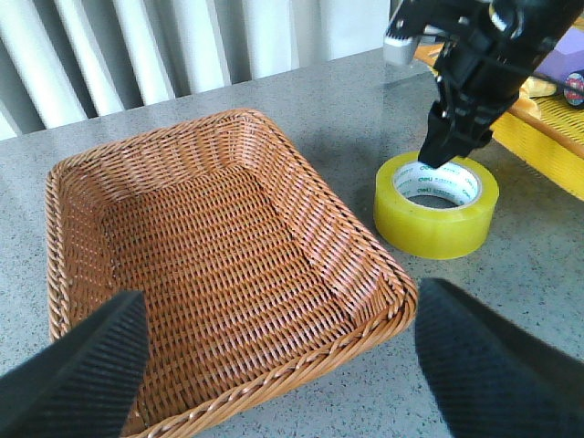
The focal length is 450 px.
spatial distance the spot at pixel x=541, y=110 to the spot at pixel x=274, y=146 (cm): 37.2
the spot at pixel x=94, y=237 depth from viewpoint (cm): 44.4
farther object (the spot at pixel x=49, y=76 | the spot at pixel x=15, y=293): spot at pixel x=49, y=76
